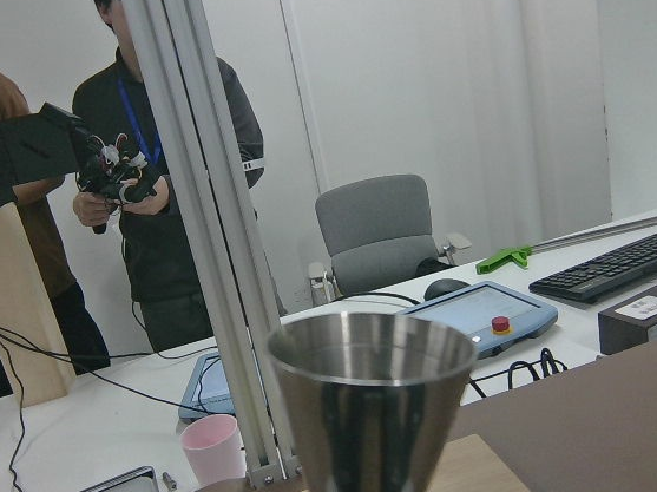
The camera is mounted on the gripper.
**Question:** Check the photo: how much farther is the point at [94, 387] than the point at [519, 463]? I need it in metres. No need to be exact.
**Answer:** 0.6m.

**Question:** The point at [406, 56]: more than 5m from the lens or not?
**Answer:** No.

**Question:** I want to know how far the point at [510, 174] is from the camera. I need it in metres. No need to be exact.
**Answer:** 2.5m.

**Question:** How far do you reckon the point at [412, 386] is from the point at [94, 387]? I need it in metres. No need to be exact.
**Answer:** 1.1m.

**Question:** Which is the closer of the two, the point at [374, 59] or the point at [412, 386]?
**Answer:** The point at [412, 386].

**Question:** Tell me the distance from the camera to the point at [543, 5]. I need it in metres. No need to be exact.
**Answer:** 2.1m.

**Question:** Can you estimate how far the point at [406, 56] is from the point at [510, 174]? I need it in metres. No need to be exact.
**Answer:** 0.7m.

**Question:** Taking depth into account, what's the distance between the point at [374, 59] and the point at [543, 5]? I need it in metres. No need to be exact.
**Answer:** 0.7m.

